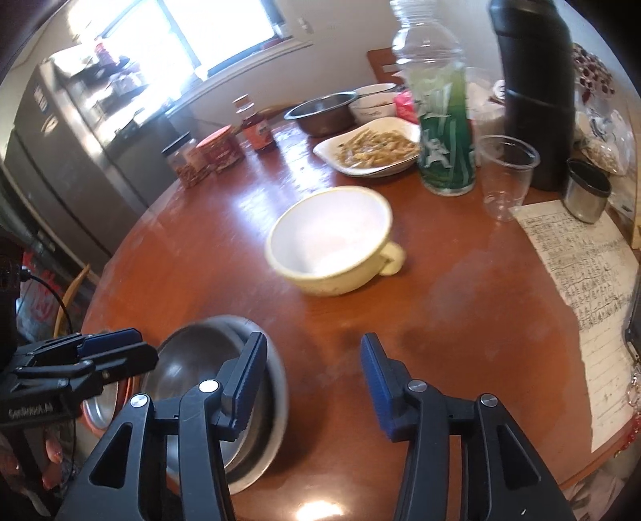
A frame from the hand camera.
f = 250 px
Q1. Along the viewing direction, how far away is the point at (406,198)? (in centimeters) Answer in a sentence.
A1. In camera coordinates, the point at (406,198) has a depth of 26.9 centimeters.

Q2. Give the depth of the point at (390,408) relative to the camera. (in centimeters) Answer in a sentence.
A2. The point at (390,408) lies at roughly 6.9 centimeters from the camera.

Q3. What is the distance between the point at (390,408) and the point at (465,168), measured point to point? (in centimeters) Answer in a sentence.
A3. The Euclidean distance from the point at (390,408) to the point at (465,168) measures 25.0 centimeters.

